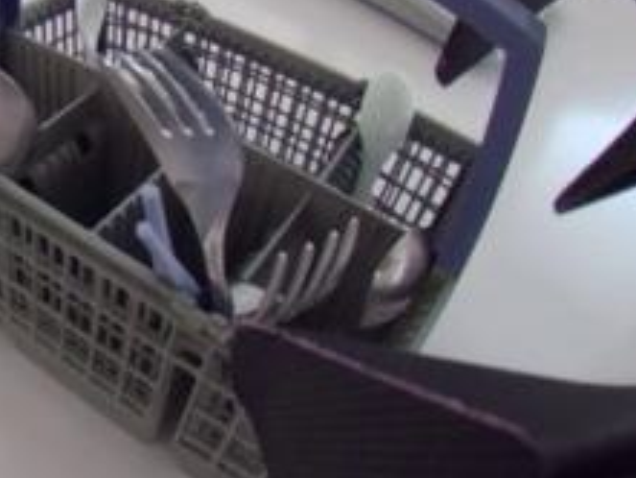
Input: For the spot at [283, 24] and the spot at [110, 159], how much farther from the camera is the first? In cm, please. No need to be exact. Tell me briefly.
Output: The gap is 27 centimetres.
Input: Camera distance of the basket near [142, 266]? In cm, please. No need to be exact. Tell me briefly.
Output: About 21 centimetres from the camera.
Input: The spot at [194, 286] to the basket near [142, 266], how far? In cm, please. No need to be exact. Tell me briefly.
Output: ~2 centimetres
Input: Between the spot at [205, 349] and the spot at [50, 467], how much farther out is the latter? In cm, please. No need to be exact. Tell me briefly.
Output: By about 4 centimetres.
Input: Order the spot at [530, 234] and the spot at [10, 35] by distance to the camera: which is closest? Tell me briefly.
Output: The spot at [10, 35], by the look of it.
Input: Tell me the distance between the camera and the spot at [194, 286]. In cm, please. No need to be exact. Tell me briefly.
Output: Its depth is about 21 centimetres.
